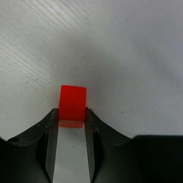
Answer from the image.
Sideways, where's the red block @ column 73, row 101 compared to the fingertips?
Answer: right by 0.2 centimetres
